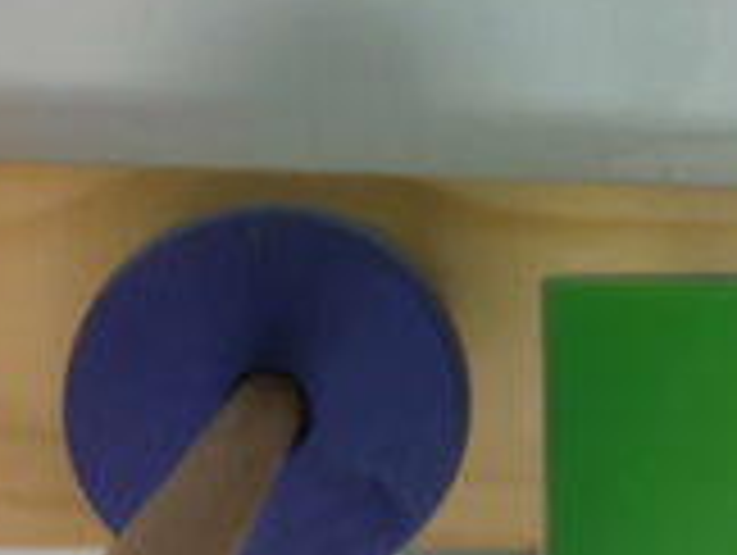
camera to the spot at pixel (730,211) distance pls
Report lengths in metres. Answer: 0.309 meters
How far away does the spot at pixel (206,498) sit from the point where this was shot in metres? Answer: 0.193 meters
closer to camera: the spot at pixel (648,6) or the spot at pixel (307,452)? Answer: the spot at pixel (307,452)
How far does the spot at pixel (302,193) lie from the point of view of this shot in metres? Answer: 0.321 meters
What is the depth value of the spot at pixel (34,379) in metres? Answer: 0.328 meters
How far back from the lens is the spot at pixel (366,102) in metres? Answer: 0.334 meters
